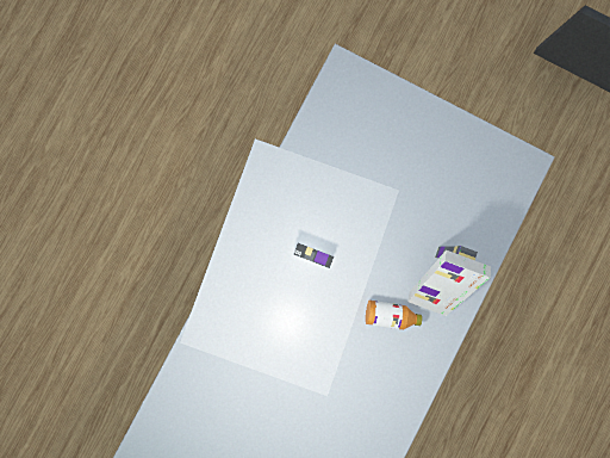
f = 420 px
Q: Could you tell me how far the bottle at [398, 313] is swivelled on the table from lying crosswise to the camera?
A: 9 degrees
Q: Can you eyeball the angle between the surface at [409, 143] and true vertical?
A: 90 degrees
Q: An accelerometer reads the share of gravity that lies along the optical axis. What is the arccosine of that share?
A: 3 degrees
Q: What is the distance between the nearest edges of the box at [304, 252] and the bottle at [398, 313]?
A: 0.135 m
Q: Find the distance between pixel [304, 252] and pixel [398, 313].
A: 0.286 m
